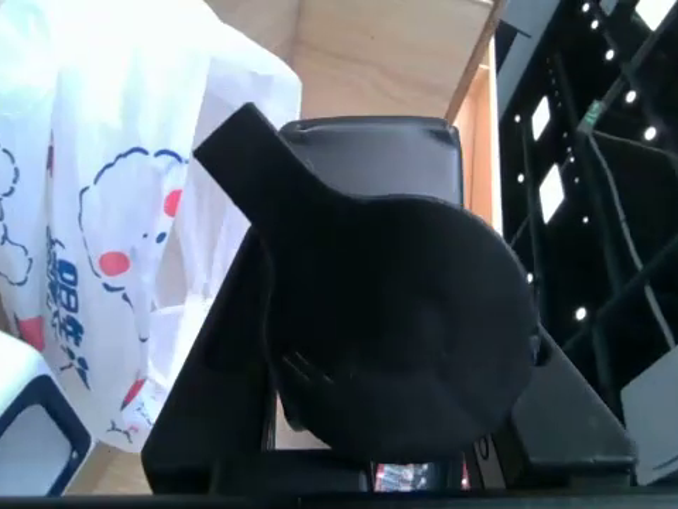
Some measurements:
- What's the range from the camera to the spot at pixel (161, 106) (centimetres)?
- 18 cm
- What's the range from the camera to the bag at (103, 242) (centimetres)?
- 20 cm
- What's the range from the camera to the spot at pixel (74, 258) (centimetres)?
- 21 cm
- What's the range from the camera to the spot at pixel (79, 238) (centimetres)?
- 20 cm
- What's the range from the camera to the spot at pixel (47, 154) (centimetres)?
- 18 cm
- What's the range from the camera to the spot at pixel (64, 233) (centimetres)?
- 20 cm
